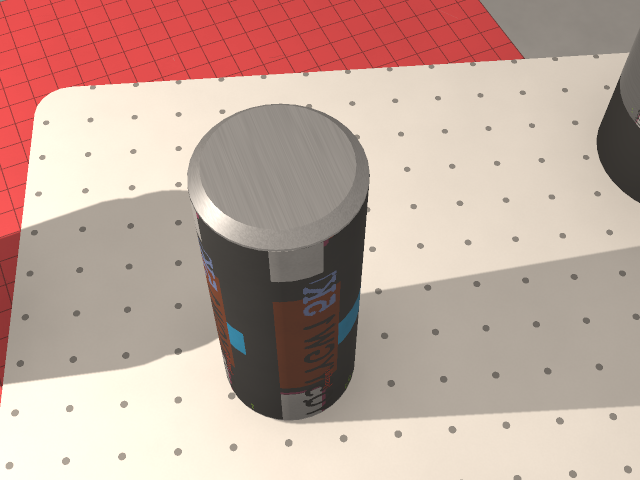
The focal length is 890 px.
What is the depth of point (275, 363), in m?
0.30
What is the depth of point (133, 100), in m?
0.45
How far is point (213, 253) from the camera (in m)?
0.26
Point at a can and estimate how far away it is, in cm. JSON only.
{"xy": [282, 252], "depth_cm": 24.4}
